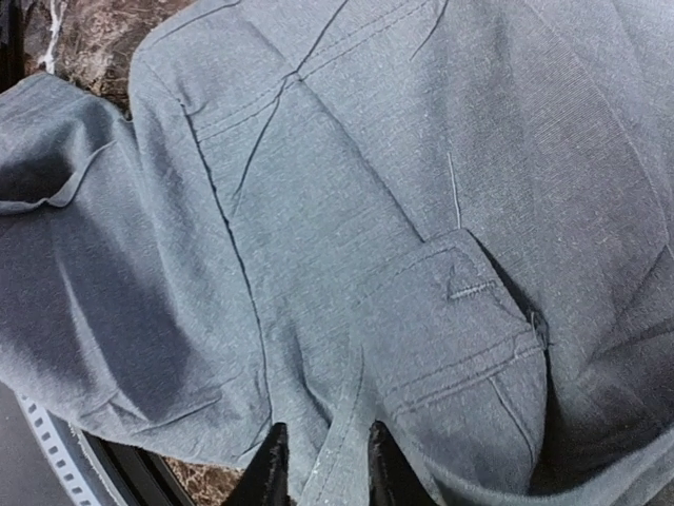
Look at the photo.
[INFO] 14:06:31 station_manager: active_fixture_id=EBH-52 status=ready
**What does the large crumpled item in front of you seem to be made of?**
It seems to be made of woven fabric.

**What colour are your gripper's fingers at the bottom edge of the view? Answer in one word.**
Black

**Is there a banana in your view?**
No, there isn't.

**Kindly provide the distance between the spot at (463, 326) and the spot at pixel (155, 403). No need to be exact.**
0.11 m.

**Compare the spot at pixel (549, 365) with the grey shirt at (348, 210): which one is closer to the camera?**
The spot at pixel (549, 365).

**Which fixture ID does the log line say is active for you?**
The active fixture ID is EBH-52.

